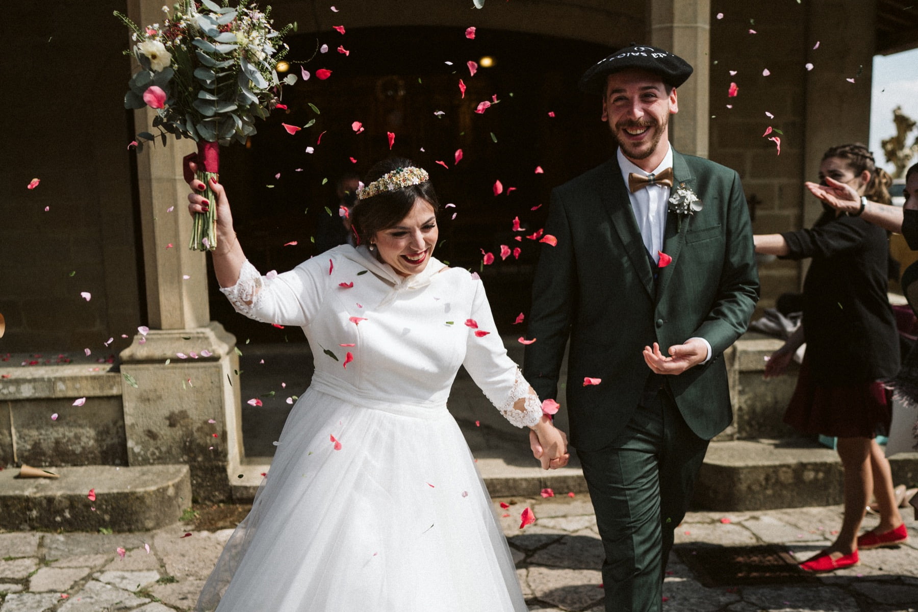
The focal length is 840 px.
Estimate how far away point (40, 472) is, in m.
4.789
